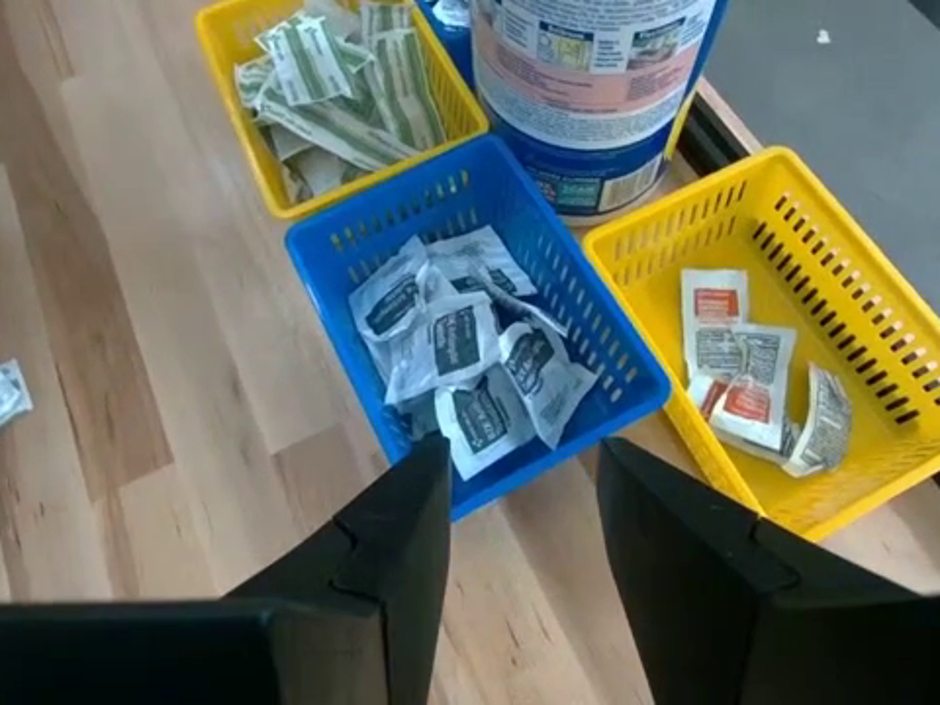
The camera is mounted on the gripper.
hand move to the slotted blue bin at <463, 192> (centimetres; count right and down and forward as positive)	(-1.5, -1.9, +23.3)
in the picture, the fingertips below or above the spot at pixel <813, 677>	above
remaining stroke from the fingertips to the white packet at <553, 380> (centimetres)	17.5
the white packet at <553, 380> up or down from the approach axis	down
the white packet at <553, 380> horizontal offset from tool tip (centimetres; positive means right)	+2.7
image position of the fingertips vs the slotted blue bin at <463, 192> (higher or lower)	lower
